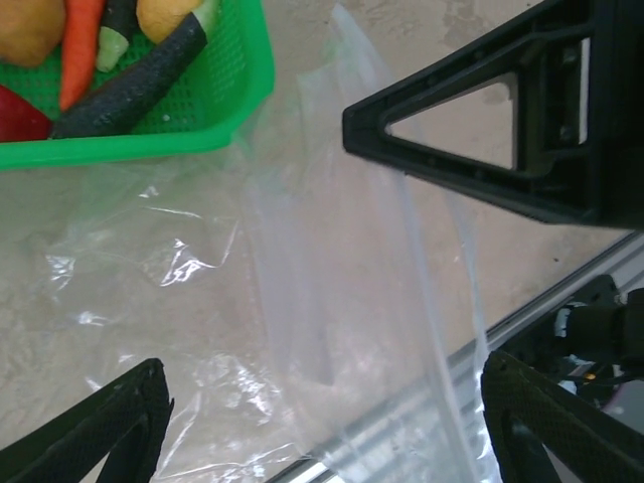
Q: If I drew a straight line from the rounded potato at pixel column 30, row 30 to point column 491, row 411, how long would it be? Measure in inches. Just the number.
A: 14.0
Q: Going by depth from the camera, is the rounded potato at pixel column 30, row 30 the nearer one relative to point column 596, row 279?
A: yes
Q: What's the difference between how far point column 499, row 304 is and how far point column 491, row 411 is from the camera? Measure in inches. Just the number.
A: 13.7
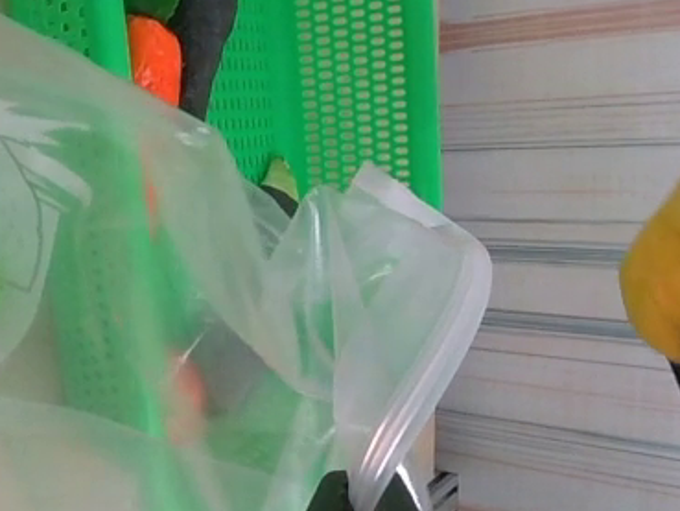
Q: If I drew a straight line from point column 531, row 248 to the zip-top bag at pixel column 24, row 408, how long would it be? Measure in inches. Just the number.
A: 20.7
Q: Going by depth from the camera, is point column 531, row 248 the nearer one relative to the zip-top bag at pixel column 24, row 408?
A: no
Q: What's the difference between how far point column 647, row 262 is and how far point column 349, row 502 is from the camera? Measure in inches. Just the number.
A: 4.9
